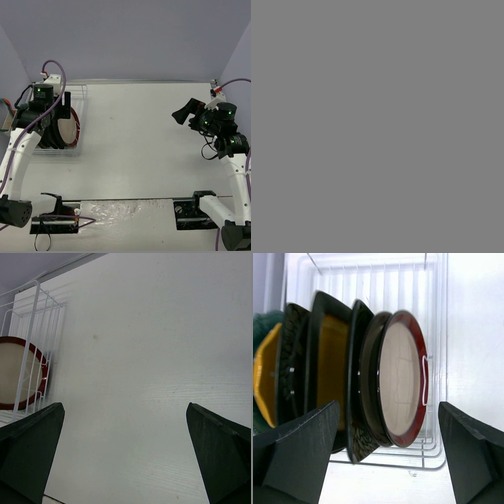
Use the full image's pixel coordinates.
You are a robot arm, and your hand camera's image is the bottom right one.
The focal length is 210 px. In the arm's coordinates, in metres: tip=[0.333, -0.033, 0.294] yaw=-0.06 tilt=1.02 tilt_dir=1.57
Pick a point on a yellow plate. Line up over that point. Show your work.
Yellow plate: at (263, 376)
Where the gripper would land: (402, 407)
Error right in the image ≈ -0.172 m
Error up in the image ≈ 0.038 m
Image right, in the arm's axes = (cos(yaw), sin(yaw)) = (cos(-0.06), sin(-0.06)) = (0.998, -0.060)
Image up, in the arm's axes = (-sin(yaw), cos(yaw)) = (0.060, 0.998)
Move = error right × image right + error up × image up = -0.172 × (0.998, -0.060) + 0.038 × (0.060, 0.998) = (-0.169, 0.048) m
Goal = tip + move = (0.333, -0.033) + (-0.169, 0.048) = (0.164, 0.015) m
Distance to move = √((-0.169)² + 0.048²) = 0.176 m
Lined up before moving (within 0.02 m)? 0.176 ≥ 0.02, so no
